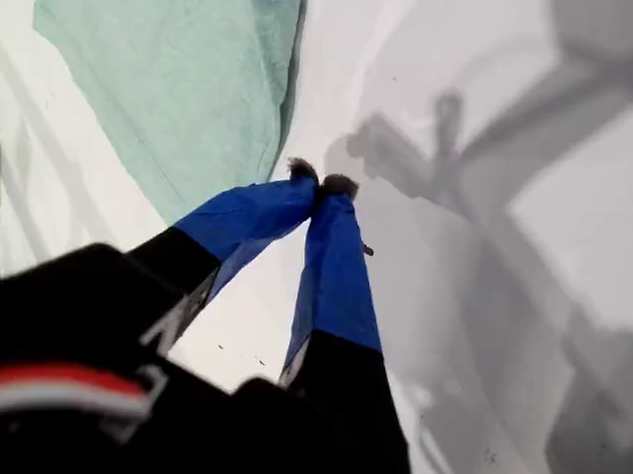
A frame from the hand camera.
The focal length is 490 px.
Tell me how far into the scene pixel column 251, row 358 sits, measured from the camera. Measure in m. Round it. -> Around 0.27 m.
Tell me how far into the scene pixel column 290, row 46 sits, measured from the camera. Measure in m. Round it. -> Around 0.20 m.
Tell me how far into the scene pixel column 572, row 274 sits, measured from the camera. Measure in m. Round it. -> Around 0.15 m.
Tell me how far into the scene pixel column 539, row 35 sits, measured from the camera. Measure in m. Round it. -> Around 0.14 m.
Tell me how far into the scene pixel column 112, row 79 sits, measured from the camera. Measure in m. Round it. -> Around 0.31 m.
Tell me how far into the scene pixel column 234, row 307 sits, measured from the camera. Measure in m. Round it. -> Around 0.28 m.
